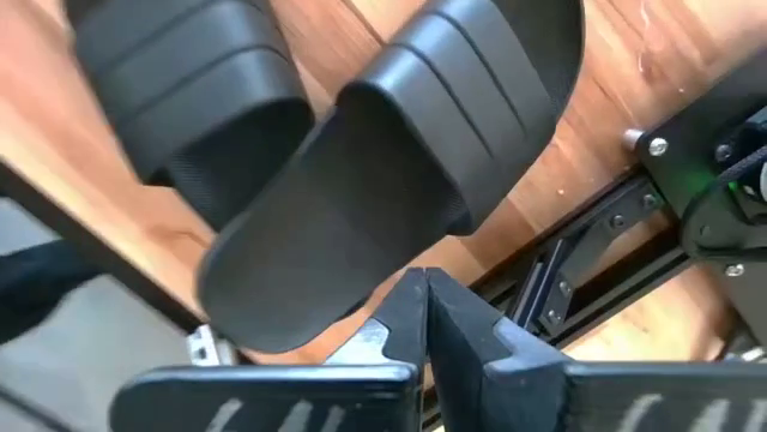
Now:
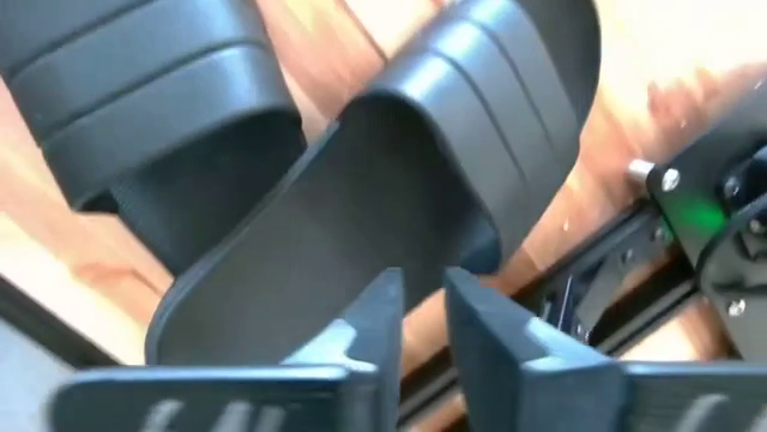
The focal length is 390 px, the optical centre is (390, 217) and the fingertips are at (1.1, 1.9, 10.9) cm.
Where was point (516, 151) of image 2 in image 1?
[483, 132]
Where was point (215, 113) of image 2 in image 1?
[236, 106]
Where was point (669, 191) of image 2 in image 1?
[656, 158]
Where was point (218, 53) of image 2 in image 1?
[236, 57]
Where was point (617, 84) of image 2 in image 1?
[610, 58]
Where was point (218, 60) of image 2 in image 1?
[236, 63]
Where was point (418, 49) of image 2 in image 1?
[396, 44]
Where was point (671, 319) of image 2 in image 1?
[667, 280]
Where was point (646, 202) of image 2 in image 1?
[639, 168]
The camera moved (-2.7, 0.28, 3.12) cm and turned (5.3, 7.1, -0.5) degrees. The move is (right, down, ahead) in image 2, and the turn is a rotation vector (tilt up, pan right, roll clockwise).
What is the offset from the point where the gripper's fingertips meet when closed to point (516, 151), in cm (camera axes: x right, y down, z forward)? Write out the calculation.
Same point in image 1: (483, 132)
Lens distortion: small
Without the rotation = (483, 132) rotated by (-5.3, -7.1, 0.5) degrees = (433, 171)
Disparity in x = 433 - 516 = -83 px
Pixels from centre = 433 - 390 = 43 px
Depth = (focal length × move right - pixels from centre × move ahead) / disparity = (390 × (-2.7) - 43 × 3.12) / (-83) = (-1053 - 134.16) / (-83) = -1187.16 / (-83) = 14.3 cm
Right of the camera = (x - centre x) × depth / focal length = (516 - 390) × 14.3 / 390 = 4.6 cm
Down from the camera = (y - centre y) × depth / focal length = (151 - 217) × 14.3 / 390 = -2.4 cm
From the fingertips = (right, down, depth) - fingertips = (4.6, -2.4, 14.3) - (1.1, 1.9, 10.9) = (3.5, -4.3, 3.4) cm
Between the fingers? no
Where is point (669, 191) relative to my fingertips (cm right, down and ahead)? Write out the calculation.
Same point in image 1: (656, 158)
Lens distortion: small
Without the rotation = (656, 158) rotated by (-5.3, -7.1, 0.5) degrees = (589, 199)
Disparity in x = 589 - 669 = -80 px
Pixels from centre = 589 - 390 = 199 px
Depth = (focal length × move right - pixels from centre × move ahead) / disparity = (390 × (-2.7) - 199 × 3.12) / (-80) = (-1053 - 620.88) / (-80) = -1673.88 / (-80) = 20.9 cm
Right of the camera = (x - centre x) × depth / focal length = (669 - 390) × 20.9 / 390 = 15.0 cm
Down from the camera = (y - centre y) × depth / focal length = (191 - 217) × 20.9 / 390 = -1.4 cm
From the fingertips = (right, down, depth) - fingertips = (15.0, -1.4, 20.9) - (1.1, 1.9, 10.9) = (13.9, -3.3, 10.0) cm
Between the fingers? no
